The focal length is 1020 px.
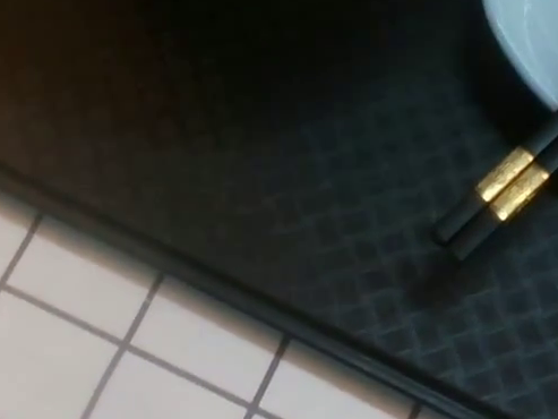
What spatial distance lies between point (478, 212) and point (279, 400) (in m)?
0.089

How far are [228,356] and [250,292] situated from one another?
0.073 feet

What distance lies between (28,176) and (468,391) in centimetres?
16.8

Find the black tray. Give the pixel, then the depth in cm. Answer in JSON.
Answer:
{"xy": [157, 116], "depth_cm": 36.7}

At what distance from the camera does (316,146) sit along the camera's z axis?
0.358 meters

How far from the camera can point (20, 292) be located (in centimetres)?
35.4

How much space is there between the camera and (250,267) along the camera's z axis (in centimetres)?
34.7

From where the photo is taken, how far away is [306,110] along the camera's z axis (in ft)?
1.189

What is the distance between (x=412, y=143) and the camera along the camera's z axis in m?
0.355

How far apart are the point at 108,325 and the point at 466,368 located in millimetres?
120

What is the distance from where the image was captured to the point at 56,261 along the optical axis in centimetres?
35.7

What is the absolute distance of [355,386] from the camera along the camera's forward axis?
13.11 inches

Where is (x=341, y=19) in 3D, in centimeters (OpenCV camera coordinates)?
(2.3, -6.9, 37.2)

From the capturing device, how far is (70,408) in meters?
0.340

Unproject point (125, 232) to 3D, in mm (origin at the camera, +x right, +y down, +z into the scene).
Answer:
(-52, 8, 352)
